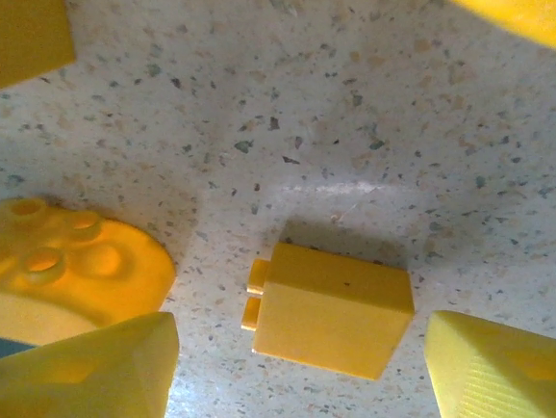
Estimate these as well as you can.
Question: Tell me how to nudge the arm so it's aiming right at the yellow brick. Use m.
Answer: Right 0.008 m / up 0.002 m

Question: I want to know how far the yellow brick is from the camera. Use m.
Answer: About 0.097 m

